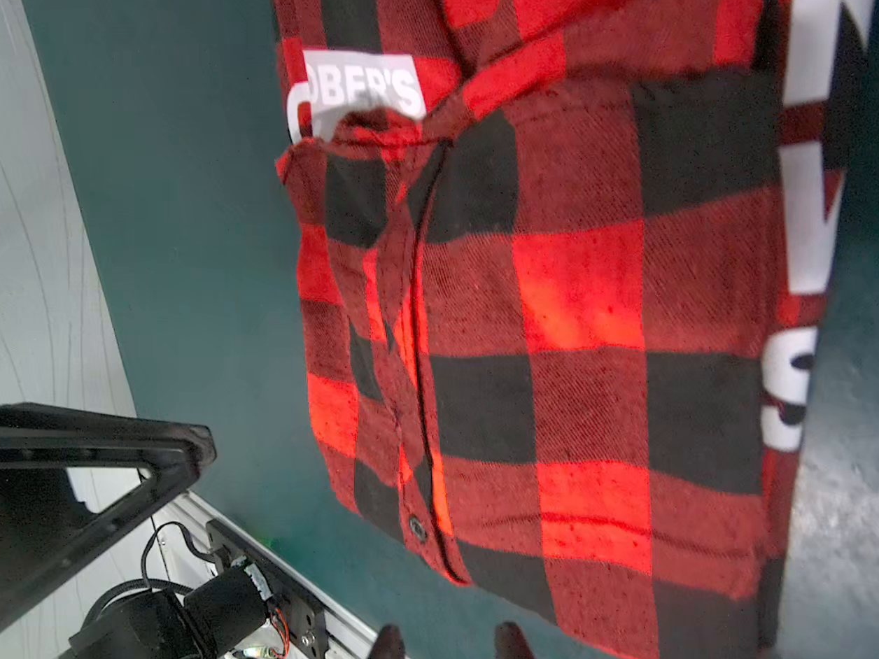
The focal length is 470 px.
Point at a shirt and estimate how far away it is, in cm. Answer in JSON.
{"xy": [563, 299], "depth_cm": 14.7}
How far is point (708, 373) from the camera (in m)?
0.134
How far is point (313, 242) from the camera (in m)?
0.246
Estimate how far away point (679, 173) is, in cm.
12.3
